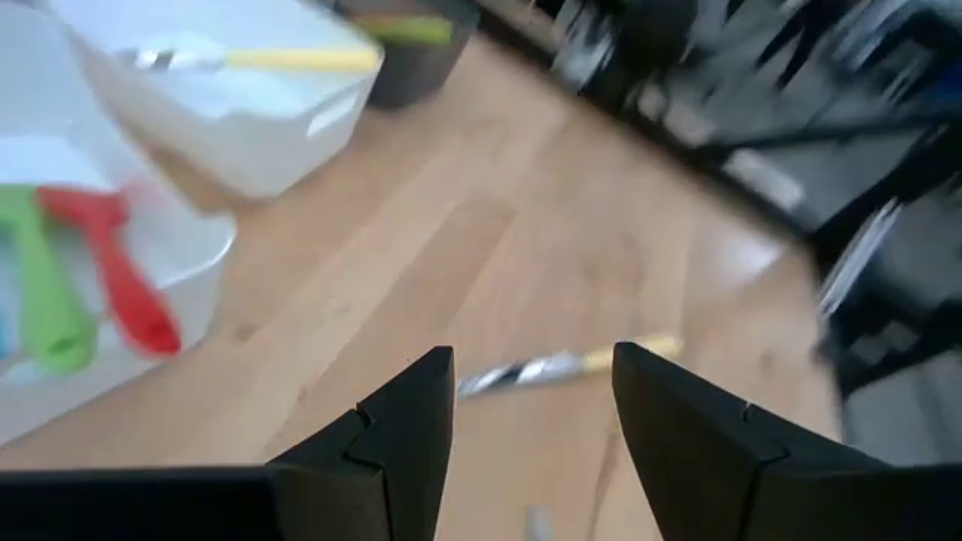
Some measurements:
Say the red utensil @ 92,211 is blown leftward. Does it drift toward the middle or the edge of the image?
The edge
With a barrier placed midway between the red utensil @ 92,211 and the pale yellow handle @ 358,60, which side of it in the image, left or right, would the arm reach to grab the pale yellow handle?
Right
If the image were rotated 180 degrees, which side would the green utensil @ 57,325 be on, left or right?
Right
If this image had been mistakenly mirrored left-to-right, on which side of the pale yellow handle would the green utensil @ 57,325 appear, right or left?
Right
